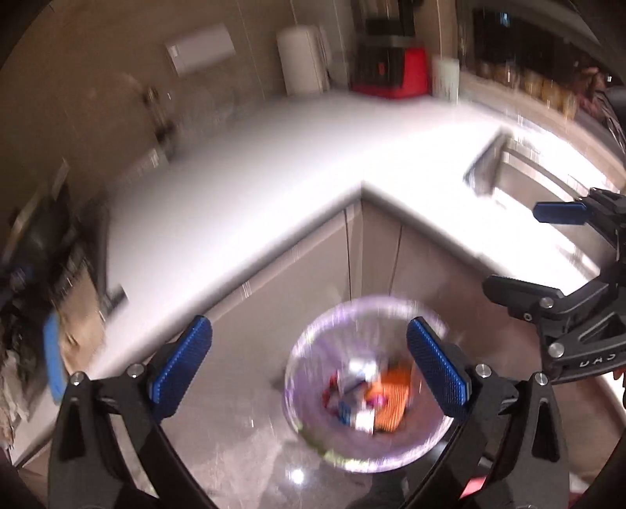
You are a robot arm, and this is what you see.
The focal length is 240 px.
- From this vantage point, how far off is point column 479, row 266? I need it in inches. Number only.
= 9.2
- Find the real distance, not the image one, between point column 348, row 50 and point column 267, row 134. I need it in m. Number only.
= 0.434
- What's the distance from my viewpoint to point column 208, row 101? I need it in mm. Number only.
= 586
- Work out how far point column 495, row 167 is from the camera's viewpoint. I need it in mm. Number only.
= 327
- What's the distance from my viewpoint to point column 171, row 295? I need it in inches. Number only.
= 10.4
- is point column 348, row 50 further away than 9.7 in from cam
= yep
